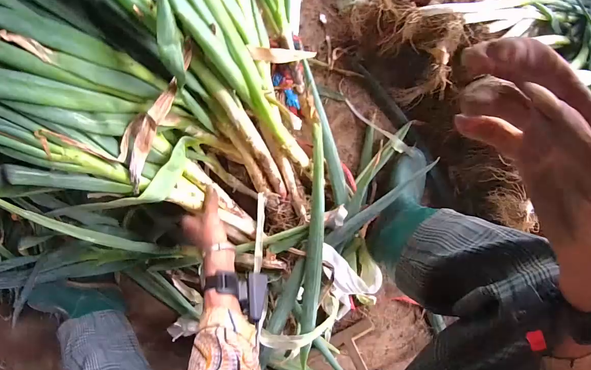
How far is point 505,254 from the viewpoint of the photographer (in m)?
0.276

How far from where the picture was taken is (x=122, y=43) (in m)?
0.365

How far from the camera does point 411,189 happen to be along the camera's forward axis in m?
0.573

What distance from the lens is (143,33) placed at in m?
0.339

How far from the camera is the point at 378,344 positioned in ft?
2.246

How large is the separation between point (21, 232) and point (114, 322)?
0.275 metres

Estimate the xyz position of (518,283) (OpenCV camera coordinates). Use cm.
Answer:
(21.6, 8.3, 23.3)

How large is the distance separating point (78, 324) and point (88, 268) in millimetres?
140

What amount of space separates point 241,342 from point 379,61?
22.61 inches

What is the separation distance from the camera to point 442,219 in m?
0.411

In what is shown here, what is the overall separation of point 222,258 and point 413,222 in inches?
12.00

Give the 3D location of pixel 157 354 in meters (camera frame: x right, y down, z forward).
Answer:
(-0.349, 0.441, 0.674)

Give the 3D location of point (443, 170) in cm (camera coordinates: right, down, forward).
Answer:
(33.1, -3.8, 64.8)

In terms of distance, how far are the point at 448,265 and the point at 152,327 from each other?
2.319 ft

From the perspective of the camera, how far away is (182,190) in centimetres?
47.4

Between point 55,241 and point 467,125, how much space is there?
0.653 meters

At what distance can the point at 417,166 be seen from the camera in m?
0.597

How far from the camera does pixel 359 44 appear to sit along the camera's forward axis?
23.23 inches
